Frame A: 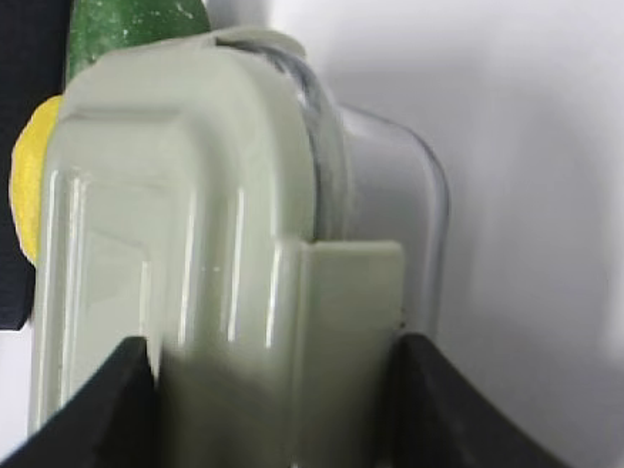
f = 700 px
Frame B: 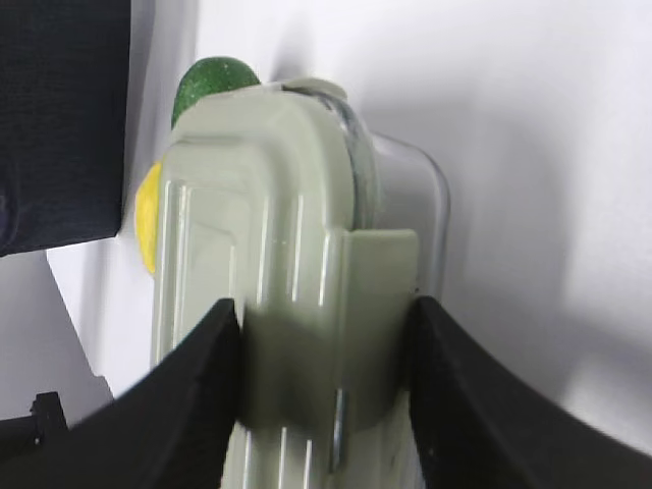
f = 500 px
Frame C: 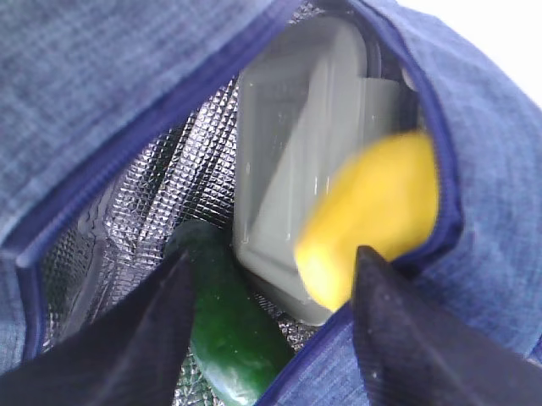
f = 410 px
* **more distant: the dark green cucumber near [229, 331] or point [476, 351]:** the dark green cucumber near [229, 331]
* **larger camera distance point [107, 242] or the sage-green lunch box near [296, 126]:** point [107, 242]
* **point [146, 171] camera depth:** 293 mm
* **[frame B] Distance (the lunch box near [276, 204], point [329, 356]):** 32 mm
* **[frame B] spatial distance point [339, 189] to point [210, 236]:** 48 mm
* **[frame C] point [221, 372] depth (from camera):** 169 mm
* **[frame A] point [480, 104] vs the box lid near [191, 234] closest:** the box lid near [191, 234]
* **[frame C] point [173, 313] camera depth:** 98 mm
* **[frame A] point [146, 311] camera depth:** 118 mm
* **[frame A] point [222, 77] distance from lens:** 104 mm
